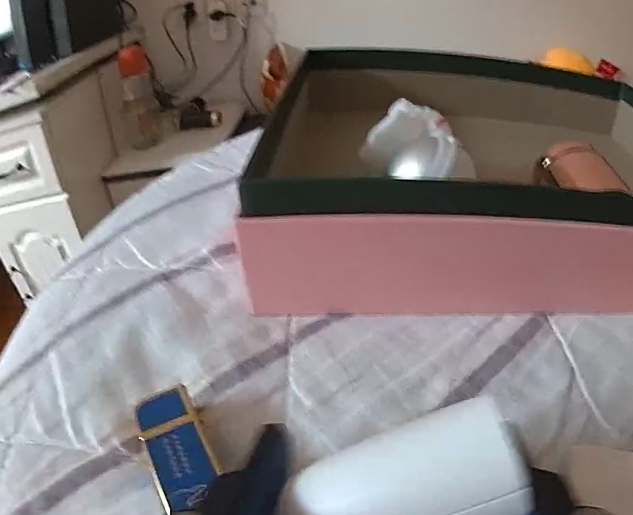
Determine whether the surface at [239, 68] is located at a distance greater than 600 mm from the camera. (Y/N) -> Y.
Is the surface at [245, 212] nearer the camera than the surface at [199, 69] is? (Y/N) -> Y.
Find the distance between the surface at [199, 69] and the surface at [245, 212]. [mm] -> That's roughly 1205 mm.
What is the direct line distance between the surface at [206, 59] and the surface at [593, 338] (mm)? -> It's about 1257 mm.
How far off is the surface at [32, 512] from whoever took this picture (mm)? -> Roughly 110 mm from the viewpoint.
Need depth of the surface at [593, 338] from the camera. [mm] -> About 157 mm from the camera.
